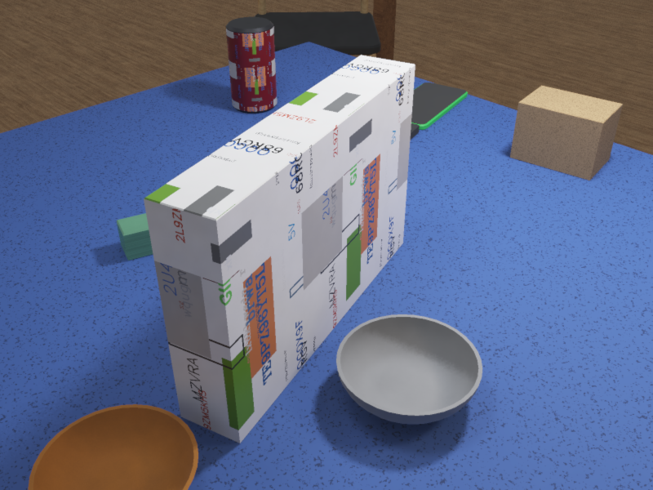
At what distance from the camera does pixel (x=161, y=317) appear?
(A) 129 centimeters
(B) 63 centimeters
B
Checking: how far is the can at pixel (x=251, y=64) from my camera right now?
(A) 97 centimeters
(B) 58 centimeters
A
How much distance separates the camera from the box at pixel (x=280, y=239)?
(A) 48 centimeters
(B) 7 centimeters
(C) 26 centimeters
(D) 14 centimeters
A
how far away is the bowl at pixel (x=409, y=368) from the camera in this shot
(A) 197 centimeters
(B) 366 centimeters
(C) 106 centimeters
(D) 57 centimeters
D
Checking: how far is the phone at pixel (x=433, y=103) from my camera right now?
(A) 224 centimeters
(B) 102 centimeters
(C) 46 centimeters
B
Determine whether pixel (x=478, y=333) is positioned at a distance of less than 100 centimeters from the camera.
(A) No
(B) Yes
B
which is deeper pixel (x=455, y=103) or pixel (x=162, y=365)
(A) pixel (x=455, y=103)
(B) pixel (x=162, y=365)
A
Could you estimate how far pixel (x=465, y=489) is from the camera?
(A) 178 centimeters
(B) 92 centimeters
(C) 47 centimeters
C
